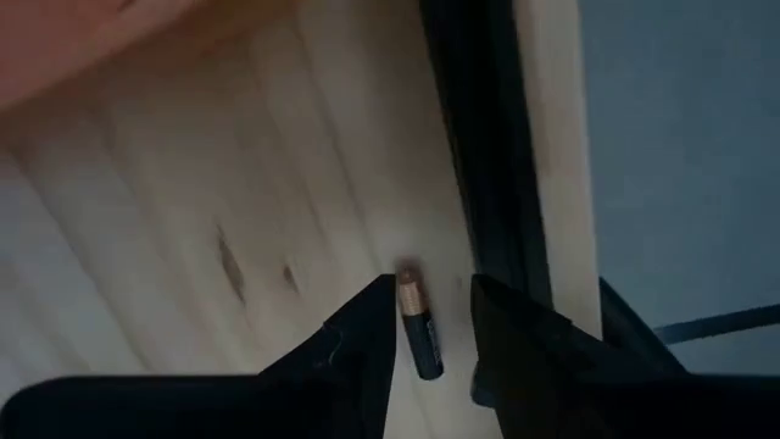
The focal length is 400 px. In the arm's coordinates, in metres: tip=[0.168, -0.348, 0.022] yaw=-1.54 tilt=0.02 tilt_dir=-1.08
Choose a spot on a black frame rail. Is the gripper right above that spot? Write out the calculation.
Black frame rail: at (489, 134)
Spot straight below the gripper: (422, 247)
Error right in the picture ~ 0.015 m
Error up in the picture ~ 0.041 m
Picture right, in the arm's axes = (cos(yaw), sin(yaw)) = (cos(-1.54), sin(-1.54)) = (0.031, -1.000)
Picture up, in the arm's axes = (-sin(yaw), cos(yaw)) = (1.000, 0.031)
Move = error right * picture right + error up * picture up = 0.015 * (0.031, -1.000) + 0.041 * (1.000, 0.031) = (0.041, -0.014) m
New position = tip + move = (0.168, -0.348) + (0.041, -0.014) = (0.209, -0.362) m
Length of the move = sqrt(0.041**2 + (-0.014)**2) = 0.043 m
Lined up (within 0.02 m)? 0.043 >= 0.02, so no
